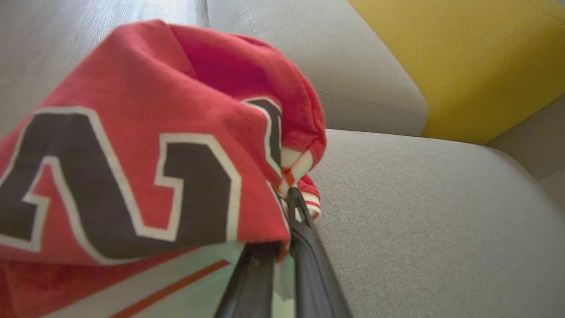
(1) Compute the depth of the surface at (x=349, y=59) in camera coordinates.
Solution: 23.0 in
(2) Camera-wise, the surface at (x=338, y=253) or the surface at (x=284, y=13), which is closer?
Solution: the surface at (x=338, y=253)
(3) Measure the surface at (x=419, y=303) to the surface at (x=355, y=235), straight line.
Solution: 3.6 in
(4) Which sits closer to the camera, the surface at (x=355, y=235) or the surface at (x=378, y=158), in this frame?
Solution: the surface at (x=355, y=235)
